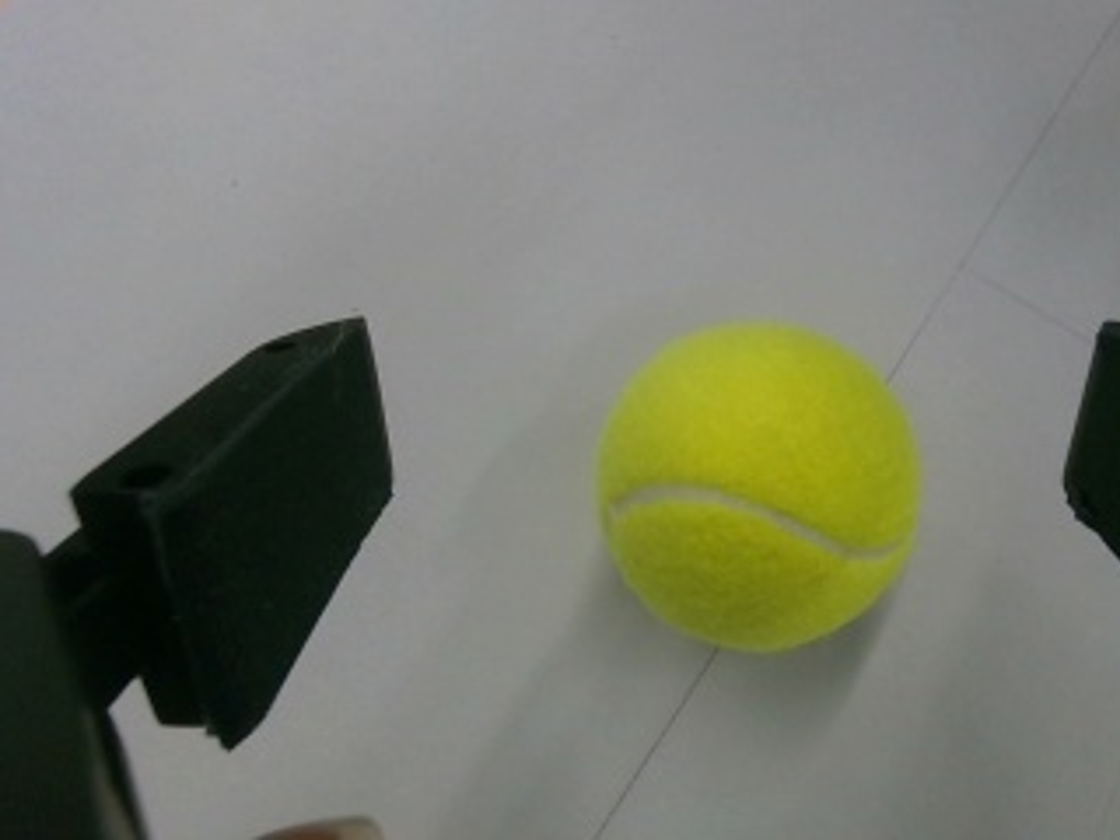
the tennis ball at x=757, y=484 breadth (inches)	2.4
